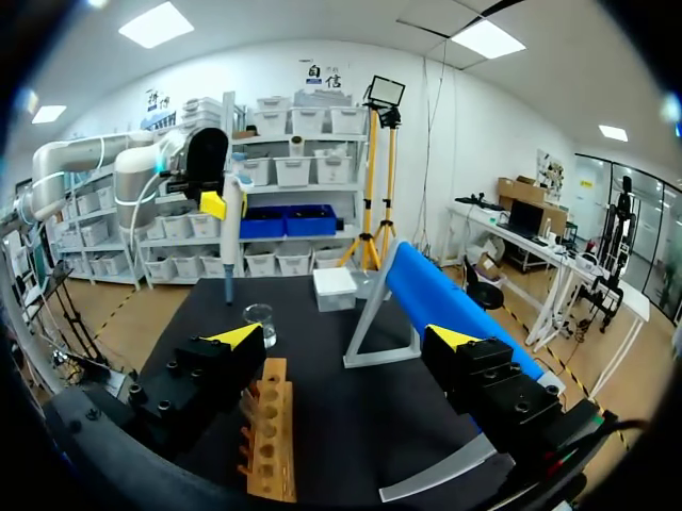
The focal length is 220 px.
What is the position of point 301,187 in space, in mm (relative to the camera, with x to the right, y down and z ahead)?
(-349, -480, 1722)

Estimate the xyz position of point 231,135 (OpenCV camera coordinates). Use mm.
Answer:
(-911, -907, 1482)

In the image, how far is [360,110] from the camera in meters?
1.561

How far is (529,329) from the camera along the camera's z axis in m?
1.368

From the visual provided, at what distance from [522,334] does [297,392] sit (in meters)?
1.910

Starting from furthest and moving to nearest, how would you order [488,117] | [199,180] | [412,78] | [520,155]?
1. [520,155]
2. [488,117]
3. [412,78]
4. [199,180]

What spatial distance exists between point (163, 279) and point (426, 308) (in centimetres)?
252.5

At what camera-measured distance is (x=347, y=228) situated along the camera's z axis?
202.4cm

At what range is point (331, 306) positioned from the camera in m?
0.581

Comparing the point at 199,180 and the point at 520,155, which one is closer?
the point at 199,180

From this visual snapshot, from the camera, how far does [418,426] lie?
26.9 centimetres

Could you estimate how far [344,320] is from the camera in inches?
21.62

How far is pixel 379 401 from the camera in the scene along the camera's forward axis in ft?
1.071

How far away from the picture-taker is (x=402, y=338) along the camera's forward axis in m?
0.485

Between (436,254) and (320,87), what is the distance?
2462mm

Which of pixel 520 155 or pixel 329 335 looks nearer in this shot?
pixel 329 335

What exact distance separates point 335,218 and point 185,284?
68.75 inches

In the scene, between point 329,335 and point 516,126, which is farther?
point 516,126

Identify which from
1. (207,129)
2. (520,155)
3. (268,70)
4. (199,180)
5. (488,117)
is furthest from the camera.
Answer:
(520,155)

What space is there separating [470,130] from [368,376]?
9.968ft

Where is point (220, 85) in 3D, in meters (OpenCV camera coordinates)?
(-1.337, -1.741, 1.653)

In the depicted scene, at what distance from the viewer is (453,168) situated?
2.440 metres

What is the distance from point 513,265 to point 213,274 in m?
3.680
